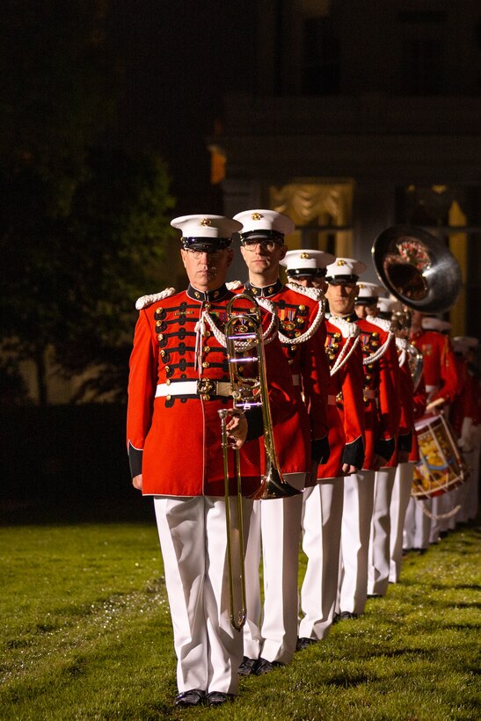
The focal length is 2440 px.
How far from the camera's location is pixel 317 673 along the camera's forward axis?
41.8 feet

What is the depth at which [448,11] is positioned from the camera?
149 ft

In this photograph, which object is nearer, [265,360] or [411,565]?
[265,360]

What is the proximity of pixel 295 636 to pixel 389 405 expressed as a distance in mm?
4256

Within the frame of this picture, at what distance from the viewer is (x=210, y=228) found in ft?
37.9

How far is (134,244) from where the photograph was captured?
58.9m

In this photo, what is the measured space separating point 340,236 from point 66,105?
5766 mm

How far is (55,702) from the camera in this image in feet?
38.9

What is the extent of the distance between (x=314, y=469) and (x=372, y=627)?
2418 millimetres

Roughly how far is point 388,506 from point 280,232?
18.0ft

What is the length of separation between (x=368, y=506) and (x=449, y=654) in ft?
9.95

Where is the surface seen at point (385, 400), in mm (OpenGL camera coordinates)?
(1022, -282, -17174)

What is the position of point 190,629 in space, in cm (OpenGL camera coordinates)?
(-23, -125, -1136)

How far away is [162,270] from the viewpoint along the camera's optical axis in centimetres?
7106

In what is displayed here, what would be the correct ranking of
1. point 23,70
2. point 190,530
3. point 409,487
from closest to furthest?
point 190,530, point 409,487, point 23,70

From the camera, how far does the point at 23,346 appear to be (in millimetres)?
55595

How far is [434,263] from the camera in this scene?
23.2 metres

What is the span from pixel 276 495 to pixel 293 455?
4.36 ft

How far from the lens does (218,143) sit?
44280 mm

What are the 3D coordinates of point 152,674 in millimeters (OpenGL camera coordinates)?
(-467, -1669, -12949)

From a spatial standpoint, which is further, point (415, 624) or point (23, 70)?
point (23, 70)

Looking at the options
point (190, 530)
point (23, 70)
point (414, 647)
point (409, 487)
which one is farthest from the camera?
point (23, 70)

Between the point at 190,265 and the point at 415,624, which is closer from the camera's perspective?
the point at 190,265
